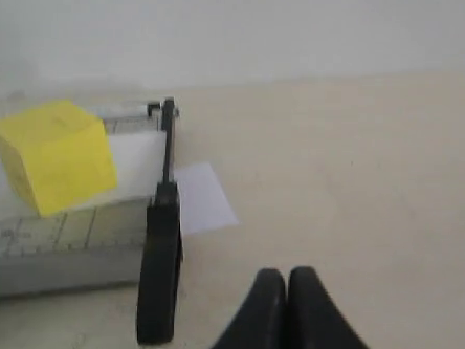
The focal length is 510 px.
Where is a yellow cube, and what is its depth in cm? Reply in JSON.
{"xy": [52, 146], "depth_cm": 36.5}
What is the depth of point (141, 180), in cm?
42.4
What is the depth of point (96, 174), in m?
0.399
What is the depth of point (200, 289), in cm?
37.2
